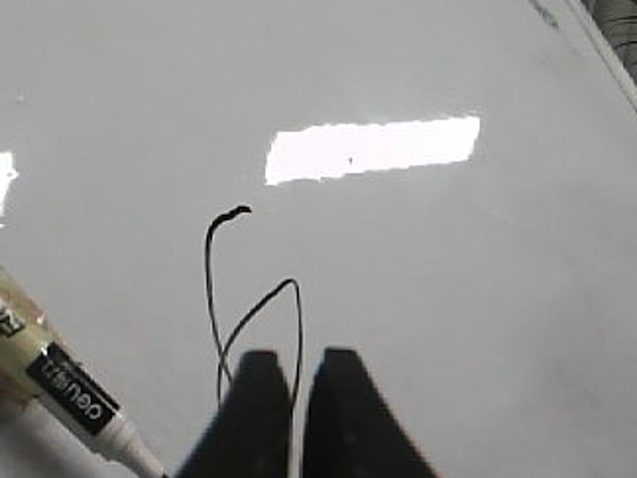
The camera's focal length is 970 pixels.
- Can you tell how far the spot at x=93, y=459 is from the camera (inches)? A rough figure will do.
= 12
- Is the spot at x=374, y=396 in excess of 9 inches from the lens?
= no
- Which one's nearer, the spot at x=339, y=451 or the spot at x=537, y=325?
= spot at x=339, y=451
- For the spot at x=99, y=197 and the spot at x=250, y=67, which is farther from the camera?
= spot at x=250, y=67
